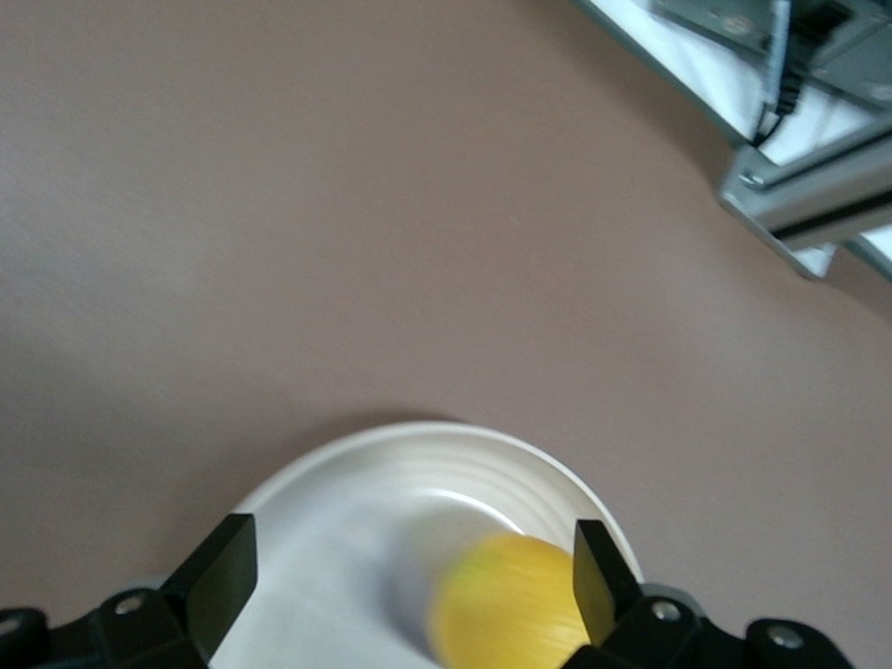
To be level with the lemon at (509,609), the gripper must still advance 1 cm.
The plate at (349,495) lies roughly 6 cm from the fingertips.
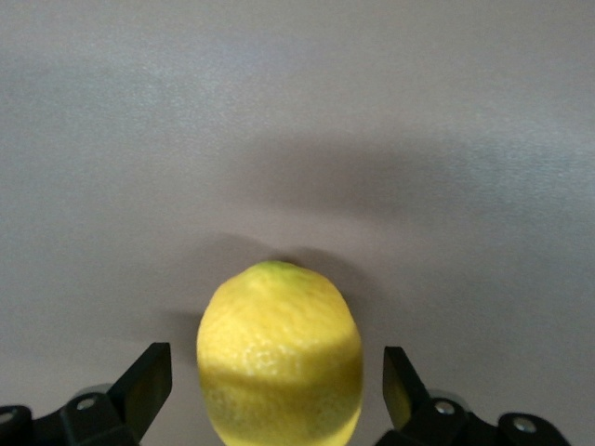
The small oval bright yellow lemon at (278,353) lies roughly 6 cm from the fingertips.
